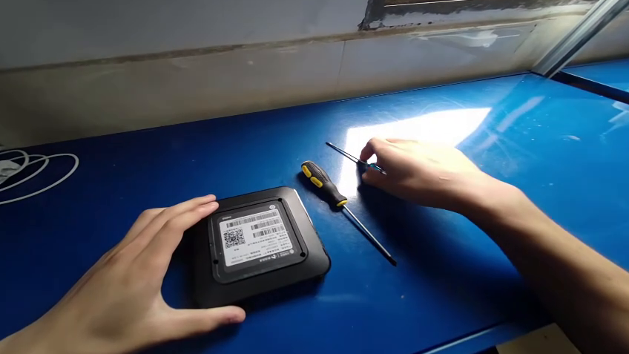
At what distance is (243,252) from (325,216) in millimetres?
91

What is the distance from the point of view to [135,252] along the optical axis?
174 mm

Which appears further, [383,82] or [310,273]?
[383,82]

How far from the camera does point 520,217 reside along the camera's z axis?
0.623ft

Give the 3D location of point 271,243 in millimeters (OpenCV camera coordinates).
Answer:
(-39, 74, 221)

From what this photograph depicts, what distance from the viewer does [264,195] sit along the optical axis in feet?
0.83

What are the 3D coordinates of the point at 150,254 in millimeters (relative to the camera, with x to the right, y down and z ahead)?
(-119, 72, 173)

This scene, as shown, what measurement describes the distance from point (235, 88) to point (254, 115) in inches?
2.57

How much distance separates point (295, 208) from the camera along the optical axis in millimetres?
244

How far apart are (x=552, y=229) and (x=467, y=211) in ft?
0.16

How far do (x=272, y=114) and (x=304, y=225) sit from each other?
0.833 feet

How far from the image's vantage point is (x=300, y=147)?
1.069 feet

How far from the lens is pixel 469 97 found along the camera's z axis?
44.6 cm

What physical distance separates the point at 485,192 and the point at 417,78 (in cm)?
40.3

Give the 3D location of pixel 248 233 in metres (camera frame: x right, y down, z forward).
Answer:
(-0.060, 0.066, 0.223)

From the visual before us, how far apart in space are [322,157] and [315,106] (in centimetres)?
16.2

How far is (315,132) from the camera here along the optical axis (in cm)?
35.2

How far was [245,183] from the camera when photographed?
0.28m

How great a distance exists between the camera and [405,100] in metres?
0.43
